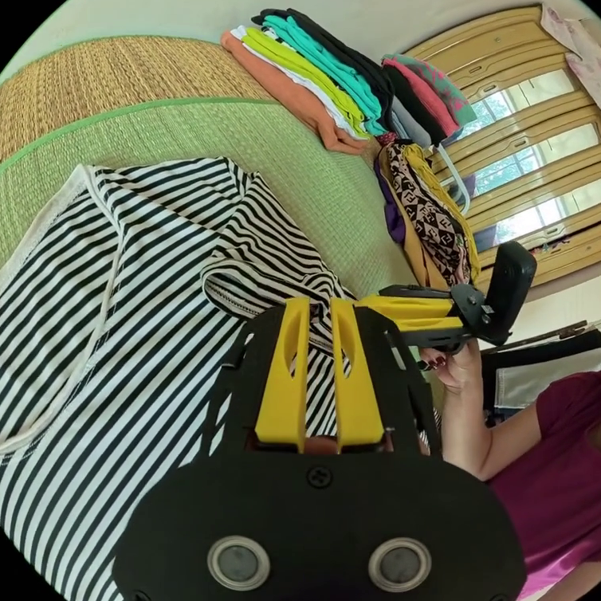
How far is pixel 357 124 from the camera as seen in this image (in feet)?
1.196

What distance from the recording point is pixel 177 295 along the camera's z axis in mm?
164

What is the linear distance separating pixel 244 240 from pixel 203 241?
0.132ft

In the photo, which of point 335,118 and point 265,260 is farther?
point 335,118

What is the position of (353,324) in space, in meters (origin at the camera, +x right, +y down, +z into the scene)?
(0.024, 0.011, 0.101)

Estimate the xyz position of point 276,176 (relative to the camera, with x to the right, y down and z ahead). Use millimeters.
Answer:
(-37, -182, 301)

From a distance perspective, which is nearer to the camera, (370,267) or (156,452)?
(156,452)

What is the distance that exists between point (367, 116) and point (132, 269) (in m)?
0.461

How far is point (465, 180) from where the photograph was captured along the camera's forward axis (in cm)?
110.1

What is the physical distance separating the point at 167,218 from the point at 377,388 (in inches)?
7.92

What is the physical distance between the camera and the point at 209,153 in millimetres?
231

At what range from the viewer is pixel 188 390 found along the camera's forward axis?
5.82 inches

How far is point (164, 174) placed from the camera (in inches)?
6.71

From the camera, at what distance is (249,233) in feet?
0.718

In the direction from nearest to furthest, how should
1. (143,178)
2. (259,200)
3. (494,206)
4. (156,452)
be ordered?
(156,452), (143,178), (259,200), (494,206)

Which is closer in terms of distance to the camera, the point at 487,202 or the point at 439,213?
the point at 439,213

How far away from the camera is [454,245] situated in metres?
0.492

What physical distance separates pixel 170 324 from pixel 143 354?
32mm

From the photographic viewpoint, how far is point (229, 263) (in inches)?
6.96

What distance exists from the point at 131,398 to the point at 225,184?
0.217 meters

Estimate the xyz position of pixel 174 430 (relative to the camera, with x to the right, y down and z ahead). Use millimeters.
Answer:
(-92, 91, 130)

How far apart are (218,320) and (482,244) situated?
72.46 inches

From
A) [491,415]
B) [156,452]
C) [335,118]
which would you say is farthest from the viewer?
[491,415]
